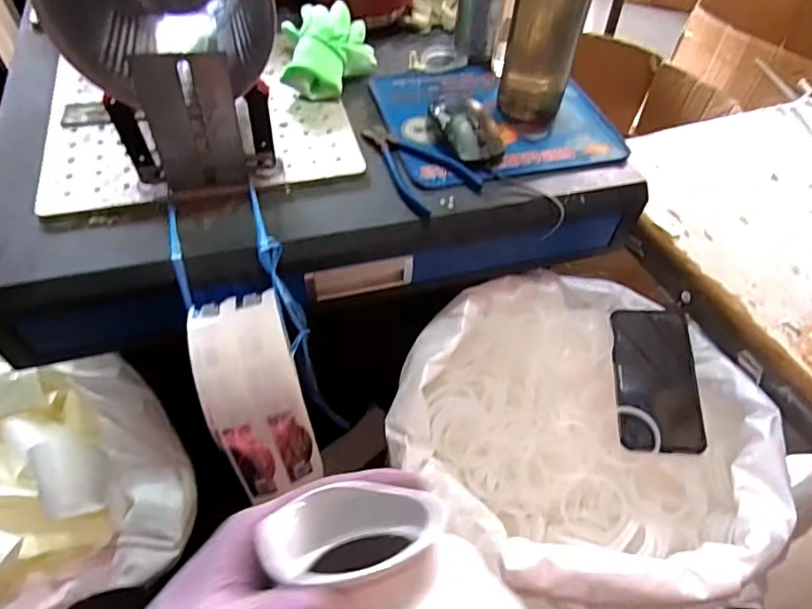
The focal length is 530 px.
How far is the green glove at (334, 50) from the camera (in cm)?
61.9
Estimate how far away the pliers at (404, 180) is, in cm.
55.2
